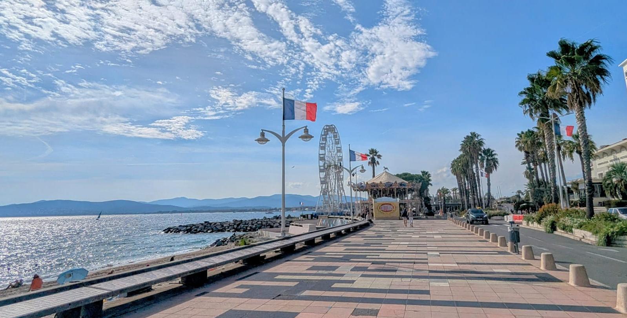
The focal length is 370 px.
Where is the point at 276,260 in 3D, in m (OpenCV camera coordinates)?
(-1.23, 3.37, 12.30)

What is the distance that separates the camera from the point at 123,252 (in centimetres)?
4028

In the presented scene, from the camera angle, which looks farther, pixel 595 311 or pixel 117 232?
pixel 117 232

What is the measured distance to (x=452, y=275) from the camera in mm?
8938

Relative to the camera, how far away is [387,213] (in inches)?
1876

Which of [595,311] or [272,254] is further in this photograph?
[272,254]

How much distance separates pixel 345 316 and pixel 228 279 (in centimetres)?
433

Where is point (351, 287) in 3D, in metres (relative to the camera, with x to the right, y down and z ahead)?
(0.81, 2.72, 7.84)

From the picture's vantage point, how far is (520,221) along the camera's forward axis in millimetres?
34531

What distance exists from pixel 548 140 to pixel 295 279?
32672 mm

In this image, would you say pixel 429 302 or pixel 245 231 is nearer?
pixel 429 302

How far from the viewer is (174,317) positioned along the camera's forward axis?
5.94 metres

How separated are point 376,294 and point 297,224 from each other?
1234 inches

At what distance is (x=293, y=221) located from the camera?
59219mm

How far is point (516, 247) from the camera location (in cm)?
1305

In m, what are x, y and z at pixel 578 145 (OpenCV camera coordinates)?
(38.26, -1.93, 53.25)

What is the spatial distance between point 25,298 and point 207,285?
3407 millimetres

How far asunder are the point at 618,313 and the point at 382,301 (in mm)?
3549

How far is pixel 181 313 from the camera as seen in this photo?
6.16 meters

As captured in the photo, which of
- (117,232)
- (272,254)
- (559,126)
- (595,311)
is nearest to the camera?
(595,311)

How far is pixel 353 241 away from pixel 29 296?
14.6 meters

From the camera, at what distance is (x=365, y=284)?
8062 mm

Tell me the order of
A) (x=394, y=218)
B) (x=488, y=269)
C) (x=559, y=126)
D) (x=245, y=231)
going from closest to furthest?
1. (x=488, y=269)
2. (x=559, y=126)
3. (x=394, y=218)
4. (x=245, y=231)
